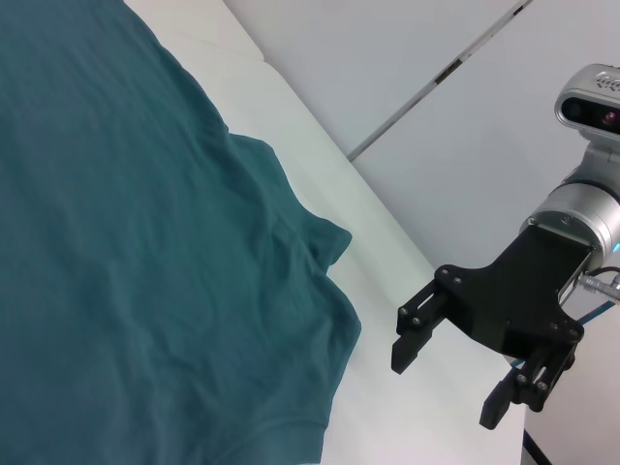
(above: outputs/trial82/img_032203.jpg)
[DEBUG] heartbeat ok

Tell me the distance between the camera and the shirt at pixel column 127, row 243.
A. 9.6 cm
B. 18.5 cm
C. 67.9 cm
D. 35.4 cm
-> D. 35.4 cm
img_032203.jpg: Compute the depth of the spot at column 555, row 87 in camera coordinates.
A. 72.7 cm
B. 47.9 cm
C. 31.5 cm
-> A. 72.7 cm
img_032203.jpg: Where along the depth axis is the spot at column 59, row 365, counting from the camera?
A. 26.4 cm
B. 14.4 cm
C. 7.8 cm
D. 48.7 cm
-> A. 26.4 cm
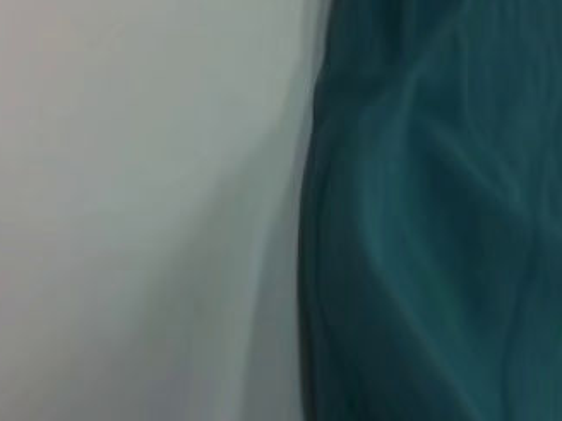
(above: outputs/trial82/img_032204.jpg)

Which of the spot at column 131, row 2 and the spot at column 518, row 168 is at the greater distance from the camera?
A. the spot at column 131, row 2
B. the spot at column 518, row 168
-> B. the spot at column 518, row 168
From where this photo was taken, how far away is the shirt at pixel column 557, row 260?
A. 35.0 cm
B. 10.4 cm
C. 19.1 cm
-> A. 35.0 cm
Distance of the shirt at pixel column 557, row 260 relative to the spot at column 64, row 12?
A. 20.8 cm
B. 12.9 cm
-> A. 20.8 cm
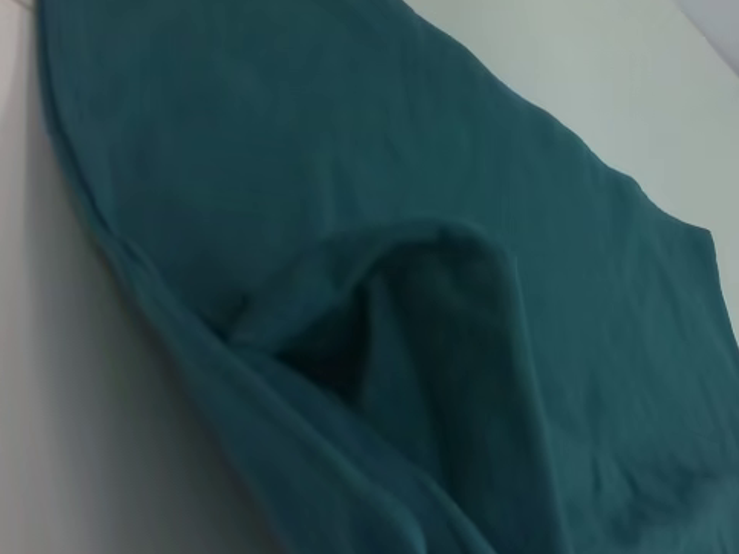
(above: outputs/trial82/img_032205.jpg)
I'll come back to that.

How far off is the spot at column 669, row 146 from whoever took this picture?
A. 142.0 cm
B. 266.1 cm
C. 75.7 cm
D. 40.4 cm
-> C. 75.7 cm
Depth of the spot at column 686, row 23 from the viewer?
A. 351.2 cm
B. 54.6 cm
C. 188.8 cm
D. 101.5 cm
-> D. 101.5 cm
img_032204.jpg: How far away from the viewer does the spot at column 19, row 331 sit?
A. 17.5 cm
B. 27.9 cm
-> A. 17.5 cm
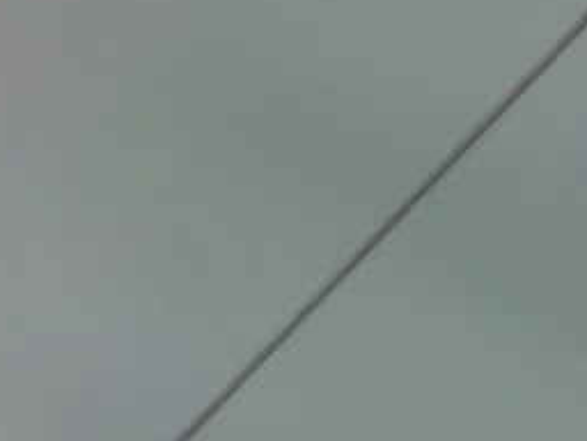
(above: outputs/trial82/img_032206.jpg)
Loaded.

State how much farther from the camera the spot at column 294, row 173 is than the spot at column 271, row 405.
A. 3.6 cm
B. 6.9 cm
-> B. 6.9 cm
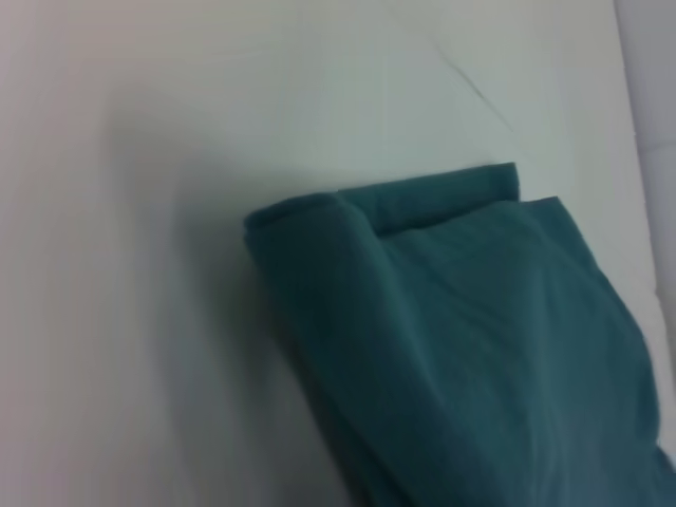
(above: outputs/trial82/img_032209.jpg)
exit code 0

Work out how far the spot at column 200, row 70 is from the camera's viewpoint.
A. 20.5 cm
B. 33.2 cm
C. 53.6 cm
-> A. 20.5 cm
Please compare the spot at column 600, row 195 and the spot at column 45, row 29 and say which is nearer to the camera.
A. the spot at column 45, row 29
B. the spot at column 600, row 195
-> A. the spot at column 45, row 29
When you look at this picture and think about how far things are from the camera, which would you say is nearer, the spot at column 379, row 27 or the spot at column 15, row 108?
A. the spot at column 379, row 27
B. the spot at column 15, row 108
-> B. the spot at column 15, row 108
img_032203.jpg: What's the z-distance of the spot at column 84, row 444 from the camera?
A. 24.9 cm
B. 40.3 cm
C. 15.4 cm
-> A. 24.9 cm
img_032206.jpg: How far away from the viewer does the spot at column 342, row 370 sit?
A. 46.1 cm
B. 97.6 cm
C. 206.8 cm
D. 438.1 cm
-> A. 46.1 cm
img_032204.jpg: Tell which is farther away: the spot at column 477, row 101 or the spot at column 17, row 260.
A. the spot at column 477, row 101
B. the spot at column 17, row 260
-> A. the spot at column 477, row 101
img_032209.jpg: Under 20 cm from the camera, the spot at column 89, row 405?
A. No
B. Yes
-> B. Yes
